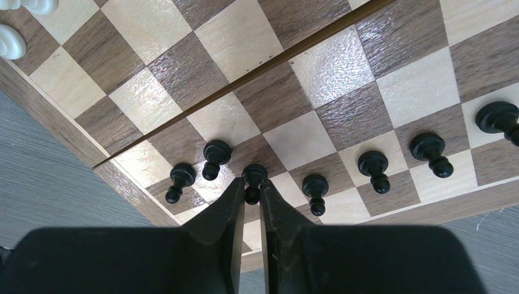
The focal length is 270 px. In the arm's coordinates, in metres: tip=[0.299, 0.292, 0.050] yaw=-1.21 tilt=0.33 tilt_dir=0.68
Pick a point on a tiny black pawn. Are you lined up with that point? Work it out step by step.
Tiny black pawn: pixel (182, 174)
Where the gripper would land: (252, 173)
Error right in the image ~ -0.042 m
Error up in the image ~ -0.002 m
Image right, in the arm's axes = (cos(yaw), sin(yaw)) = (cos(-1.21), sin(-1.21)) = (0.353, -0.936)
Image up, in the arm's axes = (-sin(yaw), cos(yaw)) = (0.936, 0.353)
Move = error right * image right + error up * image up = -0.042 * (0.353, -0.936) + (-0.002) * (0.936, 0.353) = (-0.017, 0.039) m
Target = tip + move = (0.299, 0.292) + (-0.017, 0.039) = (0.282, 0.331) m
Distance to move = sqrt((-0.017)**2 + 0.039**2) = 0.043 m
Lined up (within 0.02 m)? 0.043 >= 0.02, so no
